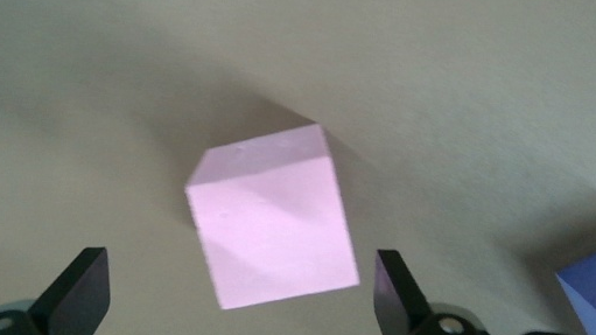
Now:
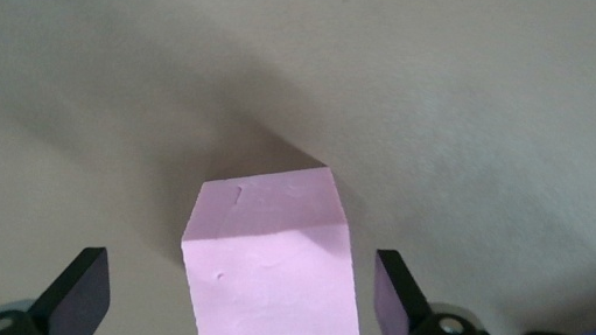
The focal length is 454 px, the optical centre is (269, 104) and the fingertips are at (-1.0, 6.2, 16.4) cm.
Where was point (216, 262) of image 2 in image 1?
[218, 203]
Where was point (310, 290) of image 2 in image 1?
[305, 221]
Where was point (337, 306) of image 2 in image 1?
[331, 234]
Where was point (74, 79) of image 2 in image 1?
[85, 69]
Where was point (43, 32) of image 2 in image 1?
[55, 29]
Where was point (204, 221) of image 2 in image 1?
[207, 173]
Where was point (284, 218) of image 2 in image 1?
[276, 162]
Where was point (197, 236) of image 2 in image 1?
[201, 182]
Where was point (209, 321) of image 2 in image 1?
[218, 258]
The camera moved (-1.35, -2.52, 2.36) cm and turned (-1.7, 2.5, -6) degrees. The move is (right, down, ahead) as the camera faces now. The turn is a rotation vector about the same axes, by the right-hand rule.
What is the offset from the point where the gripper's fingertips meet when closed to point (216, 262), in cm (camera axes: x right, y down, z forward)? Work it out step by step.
Match in image 1: (218, 203)
Lens distortion: small
With the camera's turn undone = (218, 203) rotated by (1.7, -2.5, 6) degrees = (189, 183)
Parallax in y = 183 - 262 = -79 px
Pixels from centre = 183 - 104 = 79 px
Depth = (focal length · move down - pixels from centre · move ahead) / parallax = (454 · (-2.52) - 79 · 2.36) / (-79) = (-1144.08 - 186.44) / (-79) = -1330.52 / (-79) = 16.8 cm
Right of the camera = (x - centre x) · depth / focal length = (216 - 269) · 16.8 / 454 = -2.0 cm
Down from the camera = (y - centre y) · depth / focal length = (262 - 104) · 16.8 / 454 = 5.8 cm
Offset = (right, down, depth) - fingertips = (-2.0, 5.8, 16.8) - (-1.0, 6.2, 16.4) = (-1.0, -0.4, 0.4) cm
Is that point where the fingertips would close? yes
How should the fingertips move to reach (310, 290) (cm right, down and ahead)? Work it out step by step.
Match in image 1: (305, 221)
Lens distortion: small
With the camera's turn undone = (305, 221) rotated by (1.7, -2.5, 6) degrees = (273, 209)
Parallax in y = 209 - 290 = -81 px
Pixels from centre = 209 - 104 = 105 px
Depth = (focal length · move down - pixels from centre · move ahead) / parallax = (454 · (-2.52) - 105 · 2.36) / (-81) = (-1144.08 - 247.8) / (-81) = -1391.88 / (-81) = 17.2 cm
Right of the camera = (x - centre x) · depth / focal length = (310 - 269) · 17.2 / 454 = 1.6 cm
Down from the camera = (y - centre y) · depth / focal length = (290 - 104) · 17.2 / 454 = 7.0 cm
Offset = (right, down, depth) - fingertips = (1.6, 7.0, 17.2) - (-1.0, 6.2, 16.4) = (2.6, 0.8, 0.8) cm
Is that point where the fingertips would close? maybe
